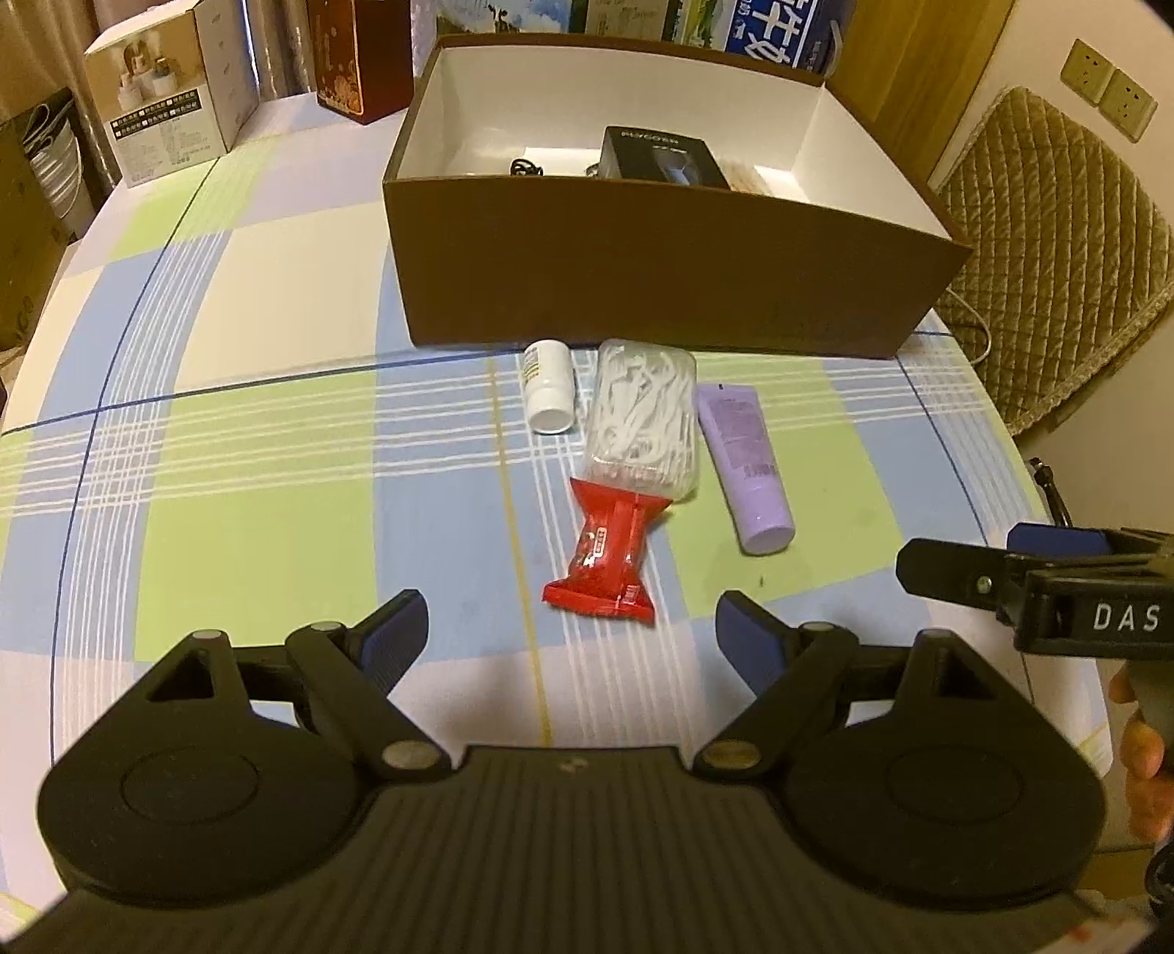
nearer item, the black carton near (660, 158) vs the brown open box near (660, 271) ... brown open box
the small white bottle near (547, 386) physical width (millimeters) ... 27
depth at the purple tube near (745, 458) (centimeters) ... 28
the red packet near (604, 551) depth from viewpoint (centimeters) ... 24
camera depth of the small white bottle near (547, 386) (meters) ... 0.29
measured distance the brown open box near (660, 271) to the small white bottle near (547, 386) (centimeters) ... 9
